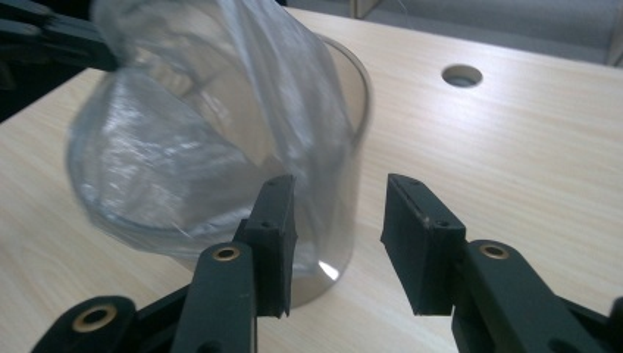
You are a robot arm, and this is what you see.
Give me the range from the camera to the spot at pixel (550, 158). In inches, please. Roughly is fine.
13 in

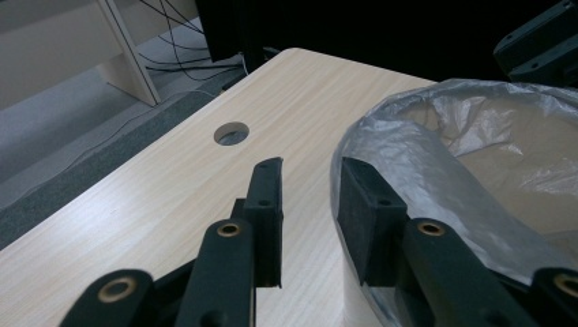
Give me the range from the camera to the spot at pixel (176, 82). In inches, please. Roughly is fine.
70 in

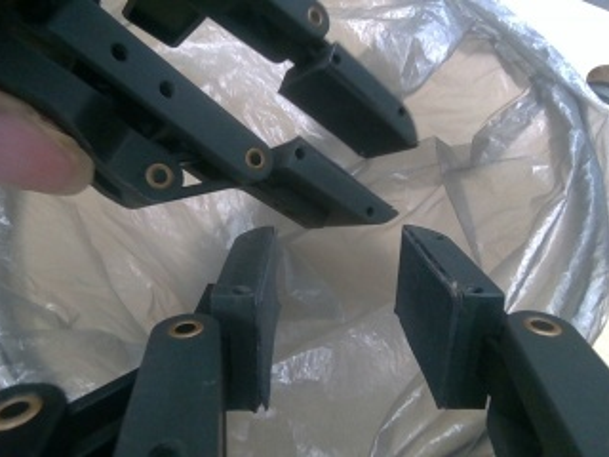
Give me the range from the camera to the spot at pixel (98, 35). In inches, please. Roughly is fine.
3 in

